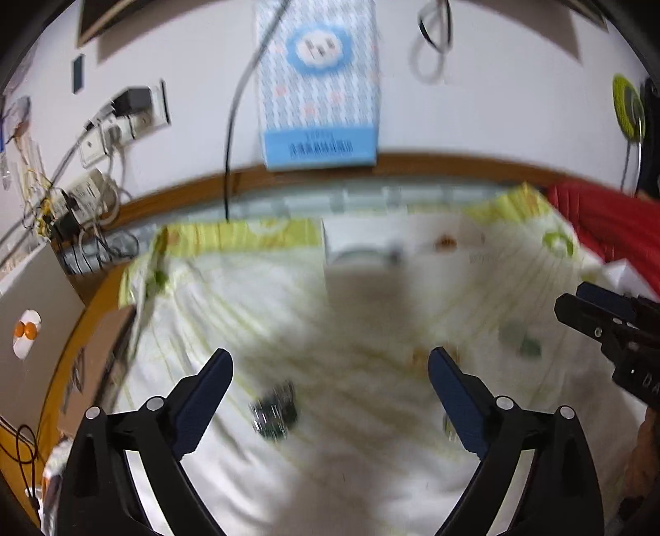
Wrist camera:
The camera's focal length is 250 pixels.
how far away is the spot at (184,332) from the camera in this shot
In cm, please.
It's 22.0 centimeters away.
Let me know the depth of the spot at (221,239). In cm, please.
The depth is 35.2 centimeters.
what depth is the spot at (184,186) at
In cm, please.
The depth is 34.0 centimeters.
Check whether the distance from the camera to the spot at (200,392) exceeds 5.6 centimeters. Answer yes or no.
yes
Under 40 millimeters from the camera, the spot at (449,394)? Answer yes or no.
no
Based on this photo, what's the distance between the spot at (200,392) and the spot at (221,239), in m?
My estimate is 0.316 meters.
